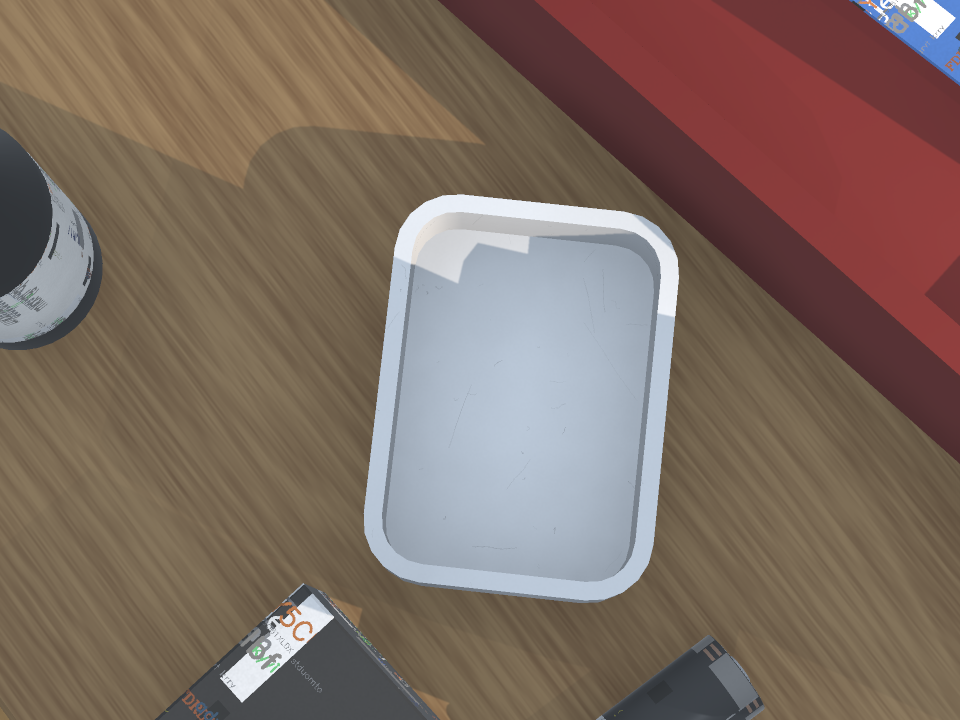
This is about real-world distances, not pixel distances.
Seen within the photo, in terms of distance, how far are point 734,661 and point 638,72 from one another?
0.542 ft

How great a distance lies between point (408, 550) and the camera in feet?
1.931

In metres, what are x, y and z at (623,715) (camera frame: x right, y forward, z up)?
(0.040, 0.563, -0.099)

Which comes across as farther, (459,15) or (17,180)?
(459,15)

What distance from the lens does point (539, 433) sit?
59.4 cm

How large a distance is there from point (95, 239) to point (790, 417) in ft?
0.699

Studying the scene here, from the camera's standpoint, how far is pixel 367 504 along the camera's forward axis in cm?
56.7

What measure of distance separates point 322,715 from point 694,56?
0.232 metres

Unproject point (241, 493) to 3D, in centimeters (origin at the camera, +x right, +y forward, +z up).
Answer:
(-7.0, 59.4, -3.9)

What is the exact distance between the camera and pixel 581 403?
0.595 m

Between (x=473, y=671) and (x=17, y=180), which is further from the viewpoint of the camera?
(x=473, y=671)

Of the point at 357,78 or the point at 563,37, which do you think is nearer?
the point at 563,37

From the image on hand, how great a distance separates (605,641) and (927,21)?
0.654ft

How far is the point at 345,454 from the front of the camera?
1.955 feet

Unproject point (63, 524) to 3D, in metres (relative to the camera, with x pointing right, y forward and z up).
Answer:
(-0.122, 0.593, -0.048)

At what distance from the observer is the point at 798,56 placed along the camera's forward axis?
0.611 meters

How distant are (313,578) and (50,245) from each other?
0.127 m

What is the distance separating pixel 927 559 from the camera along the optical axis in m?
0.591

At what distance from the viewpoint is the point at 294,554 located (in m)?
0.591

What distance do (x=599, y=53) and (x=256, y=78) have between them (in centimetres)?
12.6

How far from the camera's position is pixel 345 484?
594 millimetres
